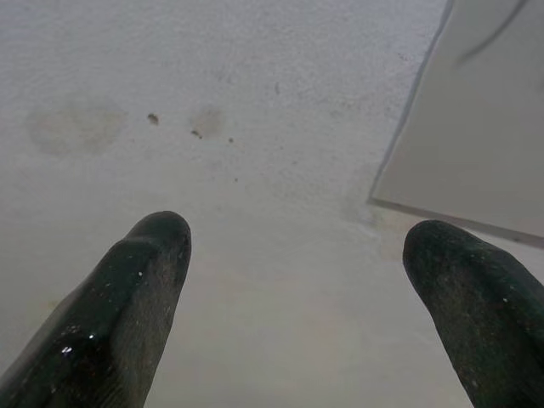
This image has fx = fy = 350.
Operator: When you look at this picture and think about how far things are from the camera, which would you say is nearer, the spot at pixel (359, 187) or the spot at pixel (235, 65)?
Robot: The spot at pixel (235, 65).
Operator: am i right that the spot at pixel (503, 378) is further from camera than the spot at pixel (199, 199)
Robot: No.
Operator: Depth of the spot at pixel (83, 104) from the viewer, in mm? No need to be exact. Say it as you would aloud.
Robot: Two hundred fifty-two millimetres.
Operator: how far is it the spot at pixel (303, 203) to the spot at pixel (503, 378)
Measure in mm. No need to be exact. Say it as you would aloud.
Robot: Two hundred twenty-four millimetres.
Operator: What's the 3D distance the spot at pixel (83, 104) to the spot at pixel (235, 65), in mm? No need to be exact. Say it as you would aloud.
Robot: One hundred seventeen millimetres.
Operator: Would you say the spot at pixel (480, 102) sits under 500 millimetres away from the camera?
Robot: Yes.
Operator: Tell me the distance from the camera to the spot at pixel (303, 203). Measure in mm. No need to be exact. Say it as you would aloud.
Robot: Two hundred eighty-four millimetres.
